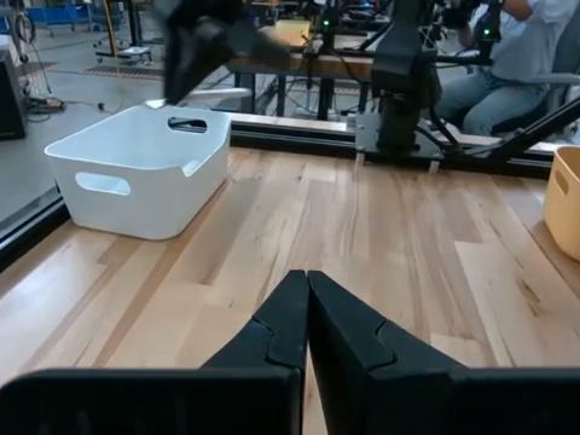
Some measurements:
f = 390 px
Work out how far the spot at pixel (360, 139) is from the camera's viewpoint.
It's roughly 61.2 cm from the lens.

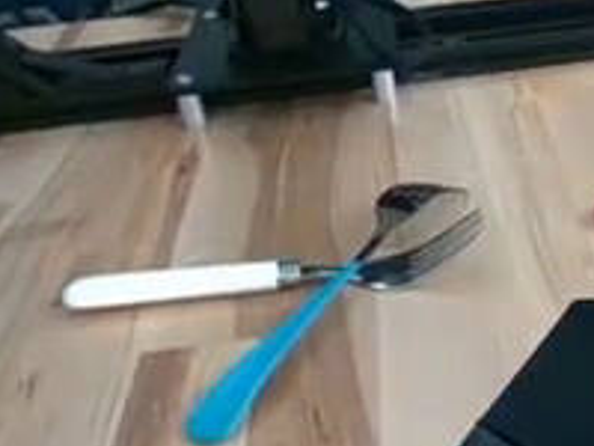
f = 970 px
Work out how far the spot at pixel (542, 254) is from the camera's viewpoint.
It's roughly 38.3 cm from the lens.

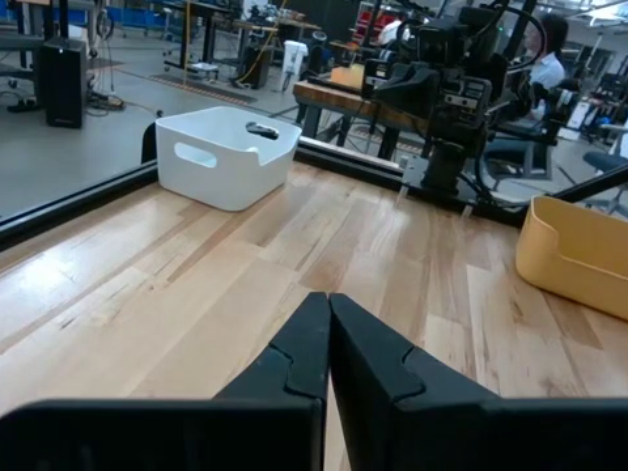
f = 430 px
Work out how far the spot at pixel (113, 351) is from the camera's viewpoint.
It's roughly 28.5 cm from the lens.

